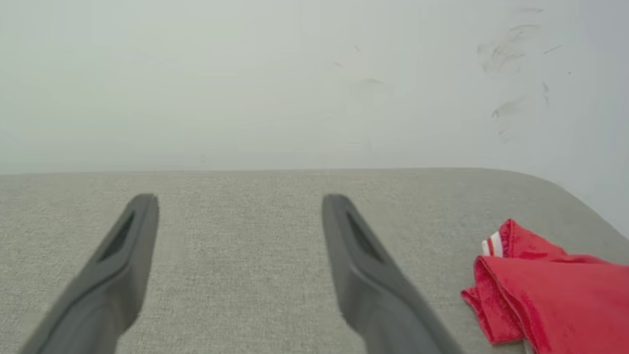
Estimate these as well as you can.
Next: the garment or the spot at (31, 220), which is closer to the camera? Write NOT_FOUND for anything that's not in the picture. The garment.
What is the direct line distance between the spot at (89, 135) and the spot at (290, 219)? 17.2 inches.
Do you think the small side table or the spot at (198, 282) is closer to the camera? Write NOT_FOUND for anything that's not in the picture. NOT_FOUND
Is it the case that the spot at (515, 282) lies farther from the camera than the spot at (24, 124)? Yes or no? No.
